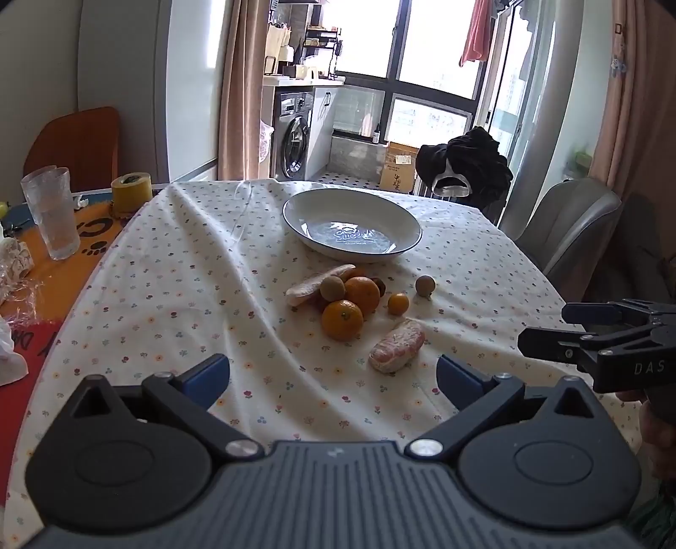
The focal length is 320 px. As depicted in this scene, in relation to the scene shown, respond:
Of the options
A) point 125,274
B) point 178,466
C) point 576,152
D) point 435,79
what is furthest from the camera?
point 435,79

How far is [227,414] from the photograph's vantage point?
227 millimetres

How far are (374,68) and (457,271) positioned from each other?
2769 millimetres

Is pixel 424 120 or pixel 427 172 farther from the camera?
pixel 424 120

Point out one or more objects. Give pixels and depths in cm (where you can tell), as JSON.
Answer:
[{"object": "peeled citrus segment", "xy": [396, 346], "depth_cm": 29.2}, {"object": "grey chair", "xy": [566, 223], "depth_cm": 101.1}, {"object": "yellow tape roll", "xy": [130, 192], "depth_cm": 45.5}, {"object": "table stand clear glasses", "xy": [53, 220]}]

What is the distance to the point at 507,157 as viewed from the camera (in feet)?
4.807

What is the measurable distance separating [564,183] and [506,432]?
1481 mm

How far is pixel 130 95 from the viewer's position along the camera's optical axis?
765 millimetres

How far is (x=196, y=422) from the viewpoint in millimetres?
66

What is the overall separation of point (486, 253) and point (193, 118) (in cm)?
105.8

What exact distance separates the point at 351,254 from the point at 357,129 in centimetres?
280.4

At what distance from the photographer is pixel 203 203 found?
1.685ft

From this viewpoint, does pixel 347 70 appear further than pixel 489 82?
Yes

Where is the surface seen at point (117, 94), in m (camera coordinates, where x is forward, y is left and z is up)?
(0.765, 0.768, 0.664)

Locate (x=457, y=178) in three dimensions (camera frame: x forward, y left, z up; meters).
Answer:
(1.257, -0.543, 0.457)

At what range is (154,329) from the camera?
0.281 m

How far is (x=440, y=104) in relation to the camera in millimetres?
2410

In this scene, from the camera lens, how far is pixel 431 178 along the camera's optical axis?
1.313m
